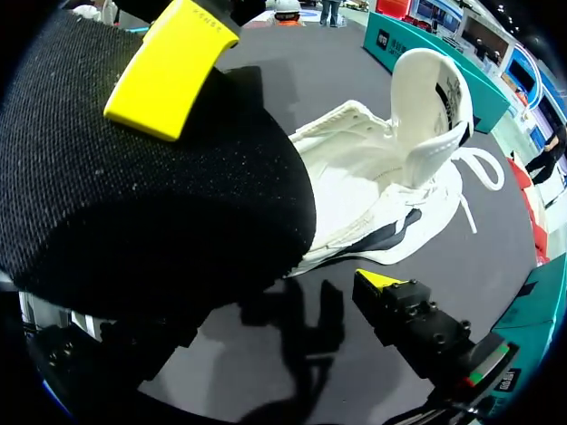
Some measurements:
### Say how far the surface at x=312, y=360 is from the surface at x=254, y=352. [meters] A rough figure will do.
0.06 metres

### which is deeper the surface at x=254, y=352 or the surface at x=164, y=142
the surface at x=254, y=352

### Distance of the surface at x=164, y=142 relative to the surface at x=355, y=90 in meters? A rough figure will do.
0.36 metres

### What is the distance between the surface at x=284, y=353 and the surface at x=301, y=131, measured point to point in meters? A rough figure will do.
0.19 metres

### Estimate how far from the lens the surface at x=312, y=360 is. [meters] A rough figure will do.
0.14 metres

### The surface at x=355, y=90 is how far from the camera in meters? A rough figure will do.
0.28 metres

